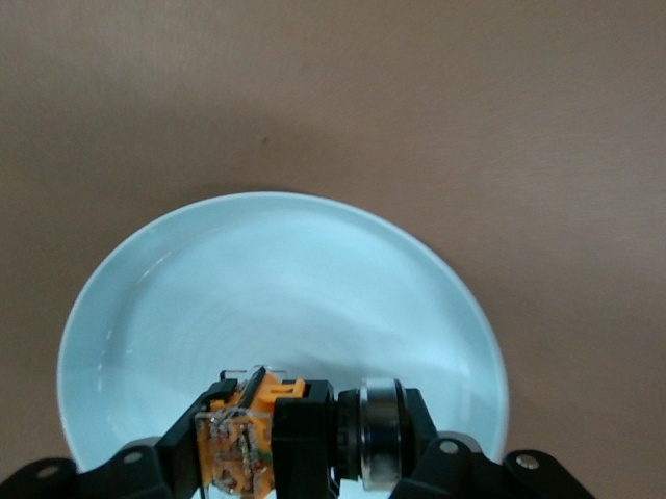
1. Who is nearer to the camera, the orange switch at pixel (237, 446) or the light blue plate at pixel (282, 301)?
the orange switch
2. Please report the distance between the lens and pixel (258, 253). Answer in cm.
about 16.2 centimetres
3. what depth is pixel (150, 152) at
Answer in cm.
about 15.9 centimetres
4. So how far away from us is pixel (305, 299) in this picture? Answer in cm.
about 16.6 centimetres
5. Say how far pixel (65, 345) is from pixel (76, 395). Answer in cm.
about 2.5 centimetres
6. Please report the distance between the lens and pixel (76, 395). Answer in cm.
about 16.9 centimetres
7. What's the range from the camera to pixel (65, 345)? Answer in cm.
about 16.0 centimetres
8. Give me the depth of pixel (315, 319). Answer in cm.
about 16.8 centimetres
